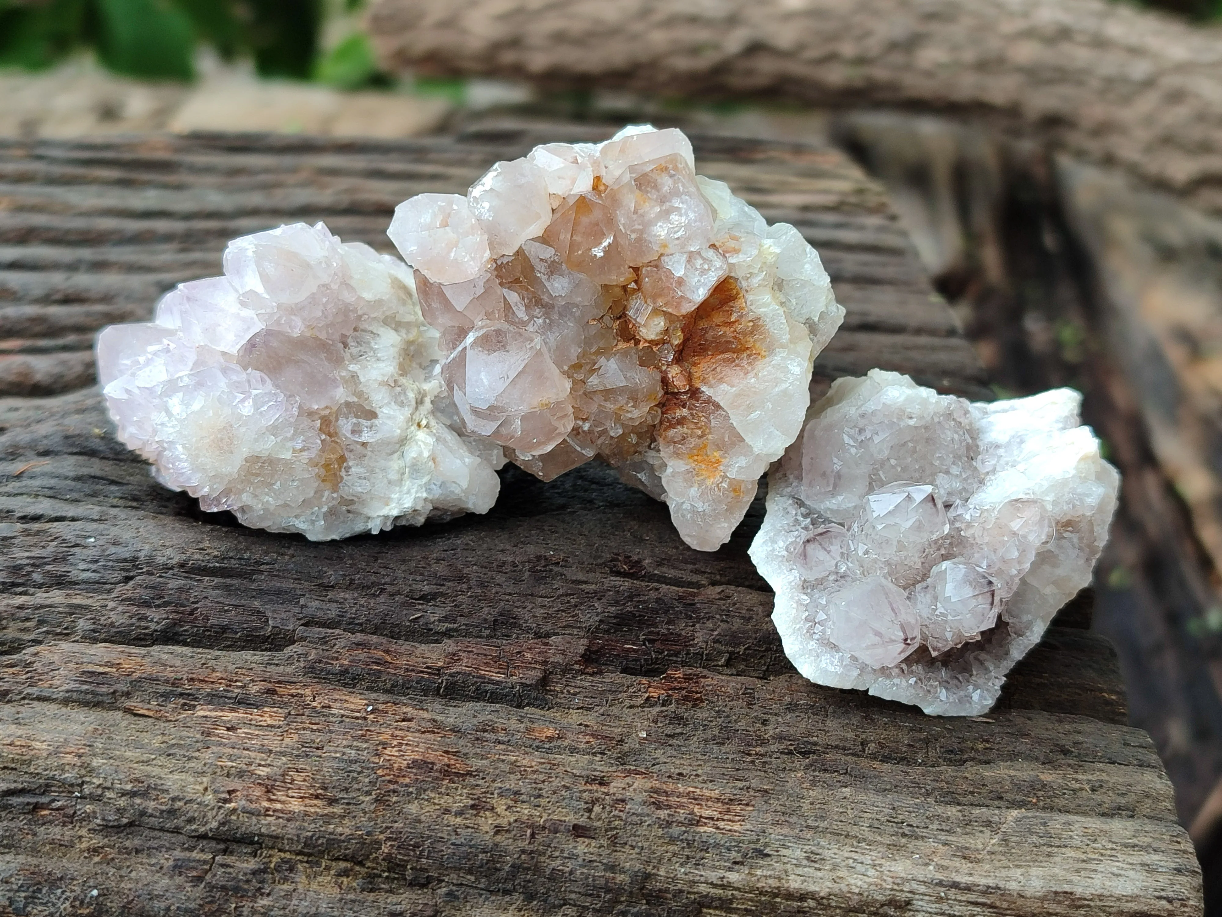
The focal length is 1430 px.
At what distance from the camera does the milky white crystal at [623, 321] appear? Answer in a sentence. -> Measured from the camera, the milky white crystal at [623, 321] is 189 millimeters away.
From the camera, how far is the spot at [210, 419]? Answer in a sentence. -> The spot at [210, 419] lies at roughly 185 millimeters from the camera.
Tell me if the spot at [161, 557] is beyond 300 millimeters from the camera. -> no
